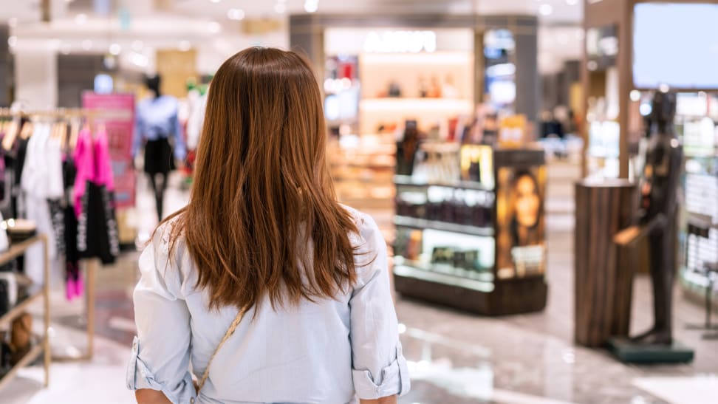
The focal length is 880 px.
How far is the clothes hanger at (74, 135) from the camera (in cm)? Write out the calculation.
Opposite edges: (76, 119), (72, 149)
Actual size ≈ 18.4 cm
Size in the image = √((76 - 72)² + (149 - 119)²) = 30 px
Depth = focal length × actual size / size in the image = 880 × 18.4 / 30 = 539.7 cm
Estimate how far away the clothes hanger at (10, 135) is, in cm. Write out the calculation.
Opposite edges: (12, 120), (7, 150)
Actual size ≈ 17.9 cm
Size in the image = √((12 - 7)² + (150 - 120)²) = 30 px
Depth = focal length × actual size / size in the image = 880 × 17.9 / 30 = 525.1 cm
